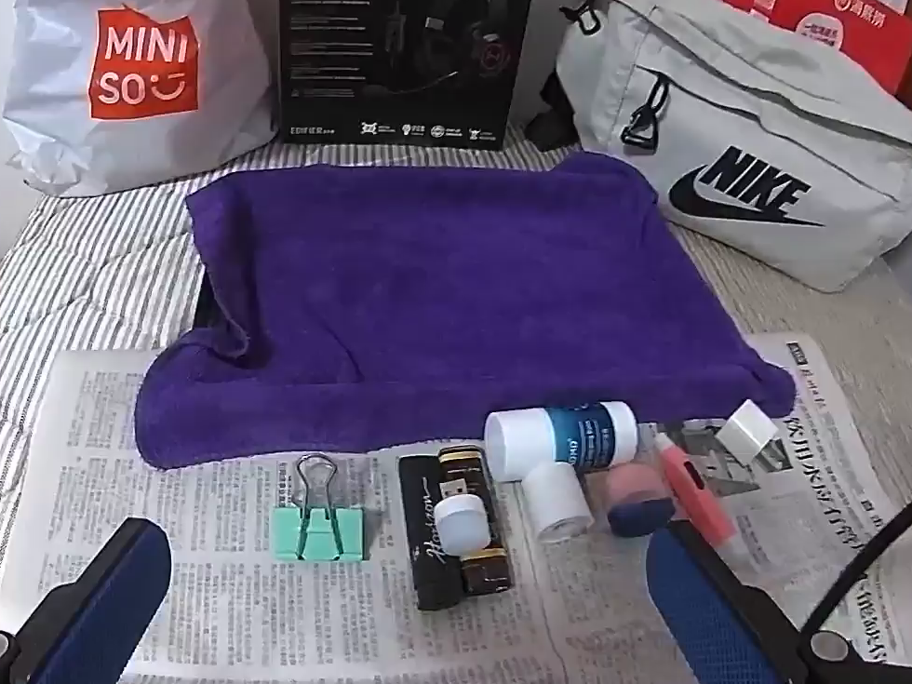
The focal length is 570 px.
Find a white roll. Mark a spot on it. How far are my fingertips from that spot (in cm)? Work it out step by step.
Where the fingertips would meet: pixel (407, 509), depth: about 13.1 cm
White roll: pixel (555, 502), depth: about 26.0 cm
Ahead = object depth - fingertip depth = 26.0 - 13.1 = 12.9 cm
Right of the fingertips: about 7.0 cm
Down from the fingertips: about 3.2 cm
Total distance = sqrt(ahead^2 + right^2 + down^2) = sqrt(12.9^2 + 7.0^2 + 3.2^2) = 15.0 cm
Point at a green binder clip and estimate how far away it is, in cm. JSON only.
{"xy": [316, 530], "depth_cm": 25.3}
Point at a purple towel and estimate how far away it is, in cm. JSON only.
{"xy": [389, 304], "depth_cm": 36.4}
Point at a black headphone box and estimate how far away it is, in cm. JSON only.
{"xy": [405, 2], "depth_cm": 40.2}
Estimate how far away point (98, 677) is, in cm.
7.1
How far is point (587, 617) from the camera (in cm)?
24.4
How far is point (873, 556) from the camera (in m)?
0.25
